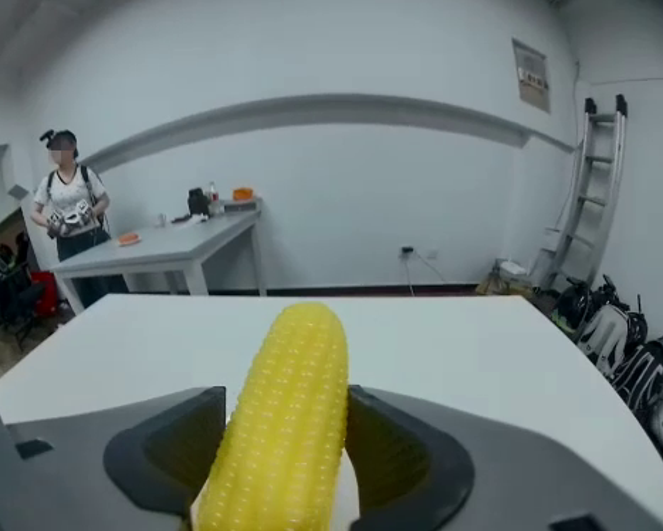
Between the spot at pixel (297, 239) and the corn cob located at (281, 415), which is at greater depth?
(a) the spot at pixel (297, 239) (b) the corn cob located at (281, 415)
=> (a) the spot at pixel (297, 239)
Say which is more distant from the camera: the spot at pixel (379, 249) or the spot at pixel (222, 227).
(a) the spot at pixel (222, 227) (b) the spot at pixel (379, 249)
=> (b) the spot at pixel (379, 249)
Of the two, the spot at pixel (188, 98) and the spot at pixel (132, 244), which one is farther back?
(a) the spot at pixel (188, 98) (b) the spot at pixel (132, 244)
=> (a) the spot at pixel (188, 98)
